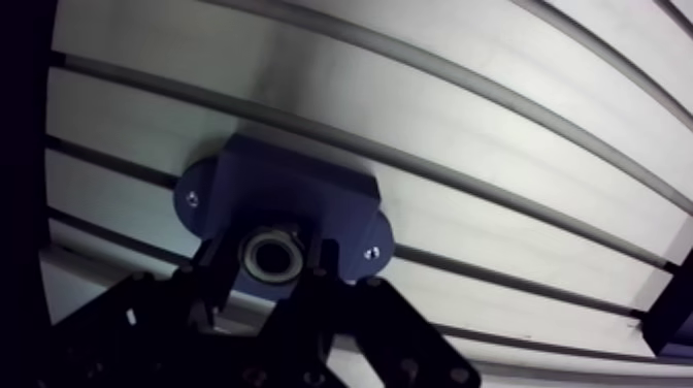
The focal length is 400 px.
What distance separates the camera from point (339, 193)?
17.7 centimetres

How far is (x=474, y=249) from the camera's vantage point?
0.22m

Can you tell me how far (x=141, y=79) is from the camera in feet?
0.58

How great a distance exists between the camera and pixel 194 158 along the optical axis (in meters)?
0.19

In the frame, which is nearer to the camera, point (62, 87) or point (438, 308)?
point (62, 87)

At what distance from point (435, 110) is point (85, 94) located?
0.18 metres

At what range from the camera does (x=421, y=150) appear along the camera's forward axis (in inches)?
7.55

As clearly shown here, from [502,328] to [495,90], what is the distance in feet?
0.54

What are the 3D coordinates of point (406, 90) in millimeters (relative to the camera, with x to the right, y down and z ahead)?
(30, -54, 178)

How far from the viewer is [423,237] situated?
0.21 m

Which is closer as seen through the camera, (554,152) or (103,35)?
(103,35)

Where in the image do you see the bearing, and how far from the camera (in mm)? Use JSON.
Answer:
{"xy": [265, 251], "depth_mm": 176}

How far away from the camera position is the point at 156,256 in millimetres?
223

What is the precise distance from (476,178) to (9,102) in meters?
0.25

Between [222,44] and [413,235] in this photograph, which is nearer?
[222,44]

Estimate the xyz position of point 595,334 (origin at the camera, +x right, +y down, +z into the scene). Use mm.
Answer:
(208, 107, 263)

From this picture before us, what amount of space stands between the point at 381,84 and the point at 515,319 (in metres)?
0.18

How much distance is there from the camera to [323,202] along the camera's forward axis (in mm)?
178
